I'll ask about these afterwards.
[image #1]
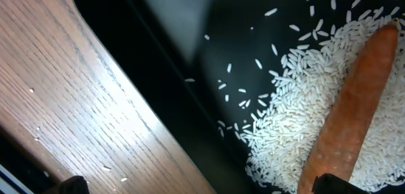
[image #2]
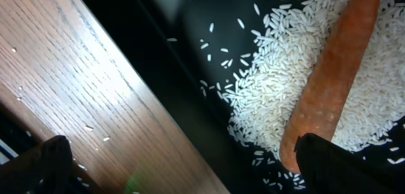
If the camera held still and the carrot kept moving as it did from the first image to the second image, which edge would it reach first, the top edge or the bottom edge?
The top edge
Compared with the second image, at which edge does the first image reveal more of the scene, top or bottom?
Top
